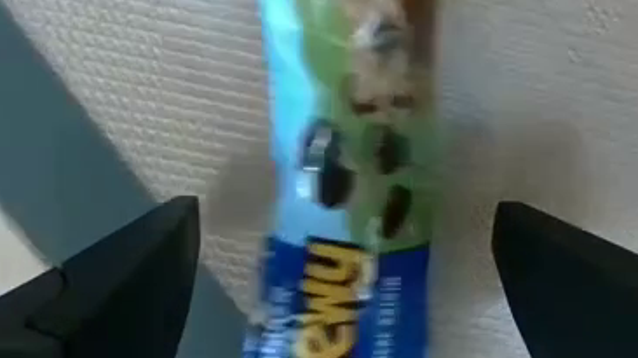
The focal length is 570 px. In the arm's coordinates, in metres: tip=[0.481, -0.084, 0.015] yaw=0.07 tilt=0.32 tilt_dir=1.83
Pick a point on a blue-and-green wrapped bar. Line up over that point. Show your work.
Blue-and-green wrapped bar: at (347, 161)
Where the gripper would land: (359, 229)
Error right in the image ~ -0.003 m
Error up in the image ~ 0.014 m
Image right, in the arm's axes = (cos(yaw), sin(yaw)) = (cos(0.07), sin(0.07)) = (0.998, 0.070)
Image up, in the arm's axes = (-sin(yaw), cos(yaw)) = (-0.070, 0.998)
Move = error right * image right + error up * image up = -0.003 * (0.998, 0.070) + 0.014 * (-0.070, 0.998) = (-0.004, 0.014) m
New position = tip + move = (0.481, -0.084) + (-0.004, 0.014) = (0.477, -0.070) m
Length of the move = sqrt((-0.004)**2 + 0.014**2) = 0.015 m
Lined up before the move (within 0.02 m)? 0.015 < 0.02, so yes
